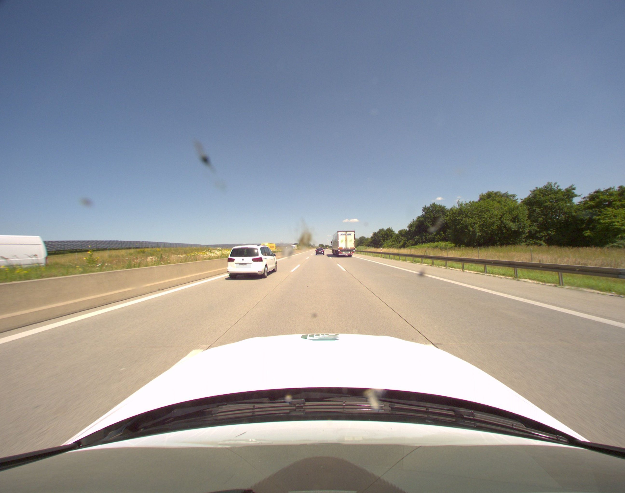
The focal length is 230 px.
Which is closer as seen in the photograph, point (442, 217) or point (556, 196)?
point (556, 196)

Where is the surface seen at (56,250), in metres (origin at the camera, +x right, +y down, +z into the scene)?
(-13.93, 0.28, 12.53)

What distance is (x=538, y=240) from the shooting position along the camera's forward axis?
32803 millimetres

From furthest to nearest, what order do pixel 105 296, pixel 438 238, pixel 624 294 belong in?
1. pixel 438 238
2. pixel 624 294
3. pixel 105 296

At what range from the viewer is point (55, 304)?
5.36 meters

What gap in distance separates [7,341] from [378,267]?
655 inches

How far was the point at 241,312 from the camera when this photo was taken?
17.9ft

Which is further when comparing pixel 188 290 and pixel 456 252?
pixel 456 252

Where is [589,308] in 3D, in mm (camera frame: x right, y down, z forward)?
(6354, 1463, 5442)

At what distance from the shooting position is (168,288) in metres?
9.03

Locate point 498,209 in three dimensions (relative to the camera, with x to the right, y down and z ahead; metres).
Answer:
(27.85, -5.45, 35.87)

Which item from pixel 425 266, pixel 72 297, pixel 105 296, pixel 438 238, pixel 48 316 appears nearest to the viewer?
pixel 48 316

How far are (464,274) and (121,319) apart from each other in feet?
45.5

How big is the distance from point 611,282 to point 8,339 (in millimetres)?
16036

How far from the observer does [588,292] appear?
7156mm

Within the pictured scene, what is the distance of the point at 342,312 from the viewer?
541cm

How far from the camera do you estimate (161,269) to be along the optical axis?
909cm

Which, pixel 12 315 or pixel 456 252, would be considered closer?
pixel 12 315

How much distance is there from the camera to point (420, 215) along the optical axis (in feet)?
227

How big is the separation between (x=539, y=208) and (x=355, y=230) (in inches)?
1018

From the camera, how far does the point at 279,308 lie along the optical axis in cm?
585

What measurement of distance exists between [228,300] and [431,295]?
19.8 ft

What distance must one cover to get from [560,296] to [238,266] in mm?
10152
